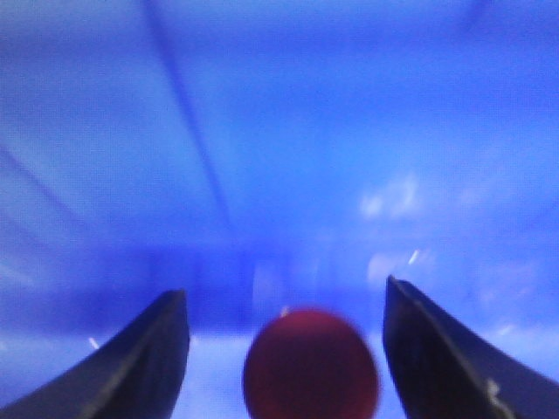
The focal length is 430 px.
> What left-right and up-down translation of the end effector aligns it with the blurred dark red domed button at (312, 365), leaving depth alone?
right by 0.7 cm / down by 1.7 cm
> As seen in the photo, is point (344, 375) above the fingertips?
no
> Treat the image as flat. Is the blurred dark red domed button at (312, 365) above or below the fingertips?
below
